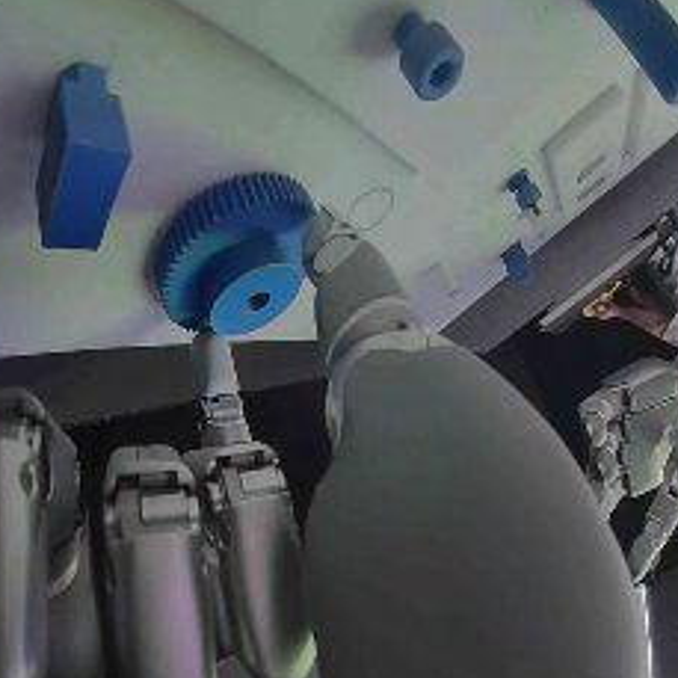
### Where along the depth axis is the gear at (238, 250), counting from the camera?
The depth is 11.9 cm.

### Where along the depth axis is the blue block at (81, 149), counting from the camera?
The depth is 5.5 cm.

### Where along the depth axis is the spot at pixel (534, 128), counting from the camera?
The depth is 17.3 cm.

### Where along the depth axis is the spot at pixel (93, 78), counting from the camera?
The depth is 6.6 cm.

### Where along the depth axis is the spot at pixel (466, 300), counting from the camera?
The depth is 36.8 cm.

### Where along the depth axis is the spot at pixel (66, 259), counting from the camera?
The depth is 10.3 cm.

